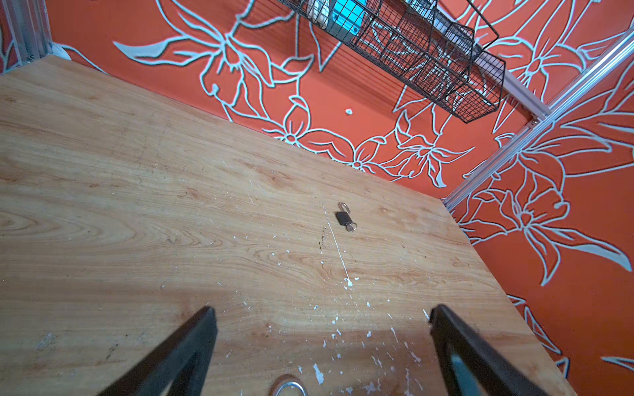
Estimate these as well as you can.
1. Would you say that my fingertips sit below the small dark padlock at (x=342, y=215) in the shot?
Yes.
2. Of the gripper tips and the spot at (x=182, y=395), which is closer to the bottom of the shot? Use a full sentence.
The spot at (x=182, y=395) is nearer the bottom of the shot than the gripper tips.
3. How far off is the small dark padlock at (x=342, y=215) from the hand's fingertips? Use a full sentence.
The distance from the fingertips to the small dark padlock at (x=342, y=215) is 0.401 m.
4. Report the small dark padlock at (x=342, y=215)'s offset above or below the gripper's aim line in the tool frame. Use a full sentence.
For the arm to point straight at the small dark padlock at (x=342, y=215), its up/down shift in the gripper frame is 0.179 m down.
